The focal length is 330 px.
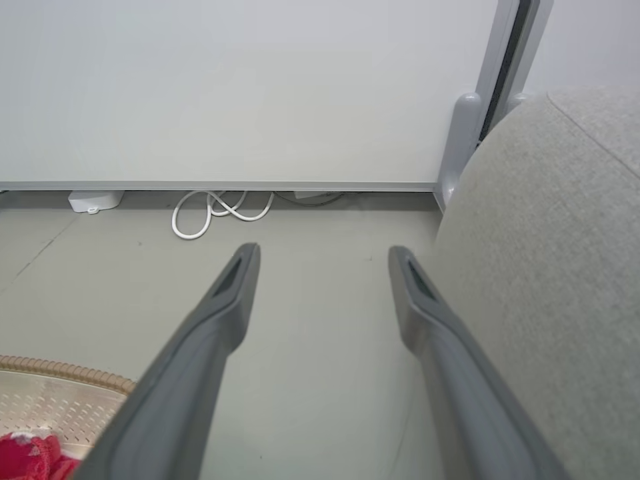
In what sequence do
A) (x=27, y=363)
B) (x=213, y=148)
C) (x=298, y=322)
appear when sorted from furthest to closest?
1. (x=213, y=148)
2. (x=298, y=322)
3. (x=27, y=363)

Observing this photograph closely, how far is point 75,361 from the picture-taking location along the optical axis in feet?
1.435

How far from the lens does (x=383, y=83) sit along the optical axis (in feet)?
1.601

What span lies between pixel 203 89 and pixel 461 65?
0.390 m

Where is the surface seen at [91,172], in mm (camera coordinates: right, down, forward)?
(-432, -128, 614)

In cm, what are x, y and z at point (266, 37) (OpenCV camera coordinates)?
(-7.6, -28.4, 45.3)

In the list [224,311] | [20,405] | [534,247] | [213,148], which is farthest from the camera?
[213,148]

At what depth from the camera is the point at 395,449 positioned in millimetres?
356

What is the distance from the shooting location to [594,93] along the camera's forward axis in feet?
0.685

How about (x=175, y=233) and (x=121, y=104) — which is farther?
(x=175, y=233)

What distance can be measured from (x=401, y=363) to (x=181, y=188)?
498 millimetres

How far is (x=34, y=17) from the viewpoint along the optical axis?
440 mm

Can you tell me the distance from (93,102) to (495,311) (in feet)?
2.081

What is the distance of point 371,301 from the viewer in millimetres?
506

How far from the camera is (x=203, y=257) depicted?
582 millimetres

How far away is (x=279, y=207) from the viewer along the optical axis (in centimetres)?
68.6

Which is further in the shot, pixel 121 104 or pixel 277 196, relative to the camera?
pixel 277 196

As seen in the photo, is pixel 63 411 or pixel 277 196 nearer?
pixel 63 411

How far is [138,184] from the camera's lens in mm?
627

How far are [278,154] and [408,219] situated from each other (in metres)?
0.284

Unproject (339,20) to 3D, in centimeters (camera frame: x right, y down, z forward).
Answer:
(2.6, -29.8, 43.5)

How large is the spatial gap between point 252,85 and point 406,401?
1.612 feet

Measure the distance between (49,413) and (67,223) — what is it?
1.555ft
